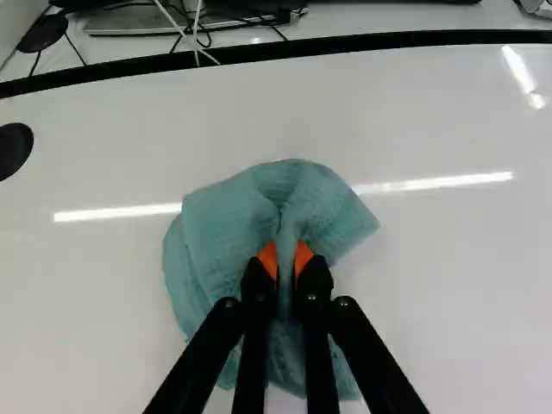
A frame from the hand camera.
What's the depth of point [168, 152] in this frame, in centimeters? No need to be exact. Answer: It's roughly 24 centimeters from the lens.
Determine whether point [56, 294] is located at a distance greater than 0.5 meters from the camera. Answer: No
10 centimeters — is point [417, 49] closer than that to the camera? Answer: No
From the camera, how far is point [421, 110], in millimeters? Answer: Its depth is about 258 millimeters.
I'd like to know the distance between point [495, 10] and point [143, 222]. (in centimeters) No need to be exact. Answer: That's roughly 61 centimeters.
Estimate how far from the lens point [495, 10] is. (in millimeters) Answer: 309 millimeters.
